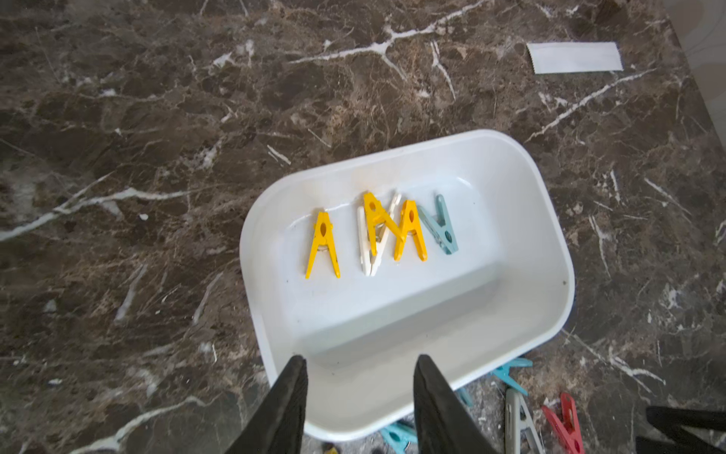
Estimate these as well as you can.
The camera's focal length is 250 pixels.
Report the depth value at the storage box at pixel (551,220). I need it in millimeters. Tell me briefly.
It's 211 mm away.
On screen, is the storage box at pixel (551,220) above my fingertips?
Yes.
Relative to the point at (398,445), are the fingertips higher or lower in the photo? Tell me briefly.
In the photo, the fingertips appear higher than the point at (398,445).
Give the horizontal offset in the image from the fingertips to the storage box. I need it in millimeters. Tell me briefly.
Roughly 160 mm to the right.
